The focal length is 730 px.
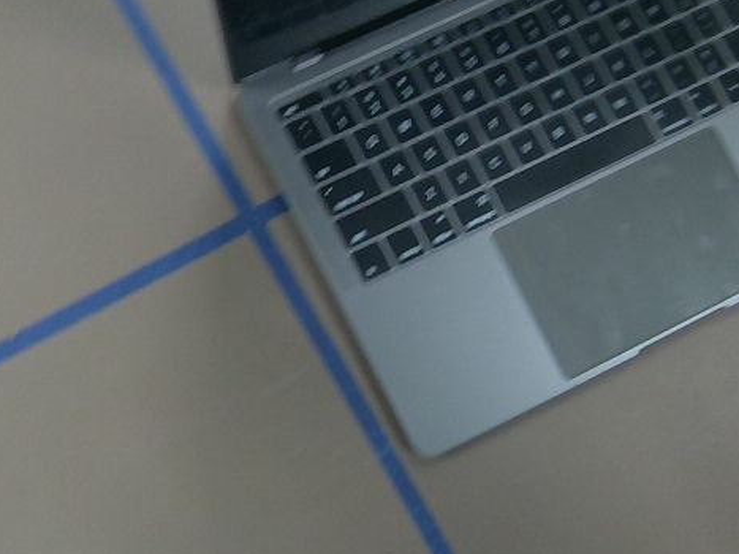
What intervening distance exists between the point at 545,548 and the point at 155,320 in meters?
0.226

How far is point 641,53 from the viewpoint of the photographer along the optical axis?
395 millimetres

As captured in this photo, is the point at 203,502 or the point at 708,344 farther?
the point at 708,344

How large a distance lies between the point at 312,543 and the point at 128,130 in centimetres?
22.7

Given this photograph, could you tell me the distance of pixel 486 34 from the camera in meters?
0.386

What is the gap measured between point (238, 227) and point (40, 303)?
0.345 feet

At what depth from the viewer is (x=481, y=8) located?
15.24 inches

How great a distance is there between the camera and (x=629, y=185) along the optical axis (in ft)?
1.276

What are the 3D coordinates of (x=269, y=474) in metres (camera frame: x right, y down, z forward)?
(-0.049, 0.098, 0.360)

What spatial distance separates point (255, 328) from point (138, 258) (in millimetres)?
68

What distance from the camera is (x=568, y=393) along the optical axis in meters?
0.381

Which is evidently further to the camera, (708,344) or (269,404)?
(708,344)

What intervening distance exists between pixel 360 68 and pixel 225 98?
0.230 feet

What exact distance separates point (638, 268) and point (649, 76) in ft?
0.327

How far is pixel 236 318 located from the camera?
0.365m

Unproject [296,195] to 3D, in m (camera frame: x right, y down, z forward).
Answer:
(-0.037, -0.041, 0.369)

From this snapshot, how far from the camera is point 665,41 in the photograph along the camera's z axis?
1.303 feet

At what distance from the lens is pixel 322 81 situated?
37.5cm

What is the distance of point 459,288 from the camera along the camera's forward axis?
0.374 meters

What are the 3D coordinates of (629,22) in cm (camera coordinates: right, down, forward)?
(13.4, -13.2, 39.5)
